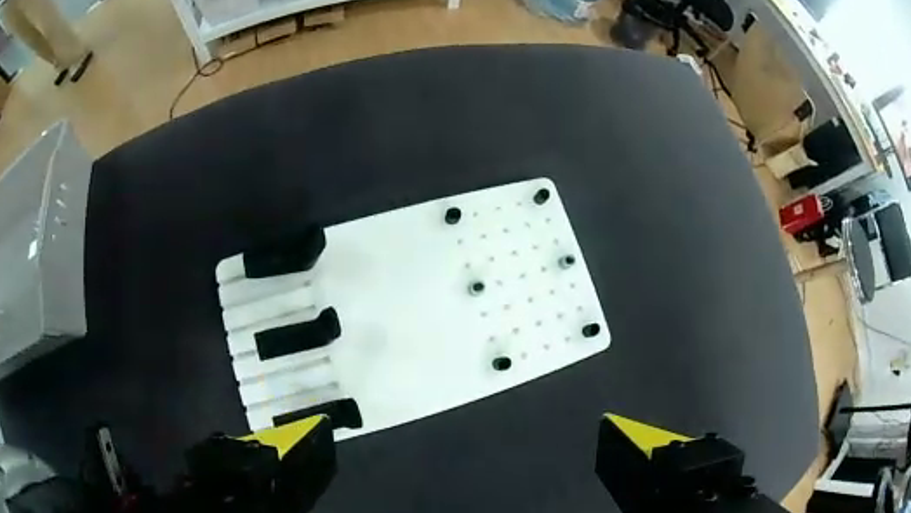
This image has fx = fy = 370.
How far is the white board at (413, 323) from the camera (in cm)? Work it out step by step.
Real size ≈ 15.6 cm
Edges: (381, 214), (439, 411)
Size in the image = √((439 − 381)² + (411 − 214)²) = 205 px
Distance from the camera = focal length × real size / size in the image = 370 × 15.6 / 205 = 28.2 cm
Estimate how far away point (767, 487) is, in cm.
31.6
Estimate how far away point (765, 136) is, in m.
1.01
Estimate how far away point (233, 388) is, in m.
0.23
